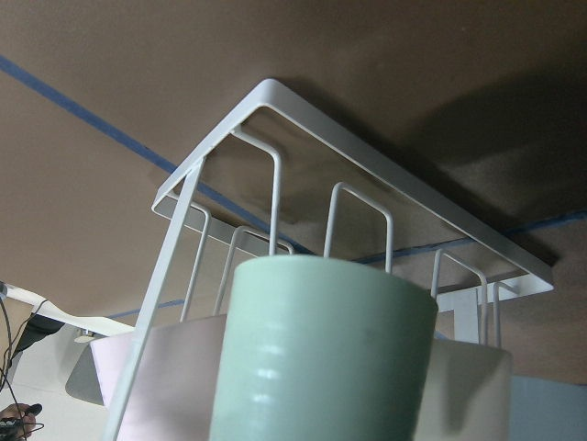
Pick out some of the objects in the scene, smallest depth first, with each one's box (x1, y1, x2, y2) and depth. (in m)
- green cup: [210, 255, 437, 441]; 0.120 m
- white metal rack: [103, 79, 552, 441]; 0.187 m

